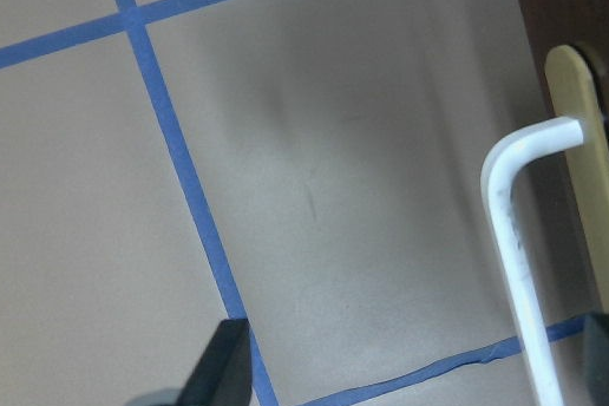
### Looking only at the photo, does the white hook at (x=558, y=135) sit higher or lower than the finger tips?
higher

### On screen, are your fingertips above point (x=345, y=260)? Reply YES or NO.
NO

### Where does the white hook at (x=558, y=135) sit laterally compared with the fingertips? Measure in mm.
right 44 mm

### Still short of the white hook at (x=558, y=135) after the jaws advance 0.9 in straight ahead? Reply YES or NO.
NO

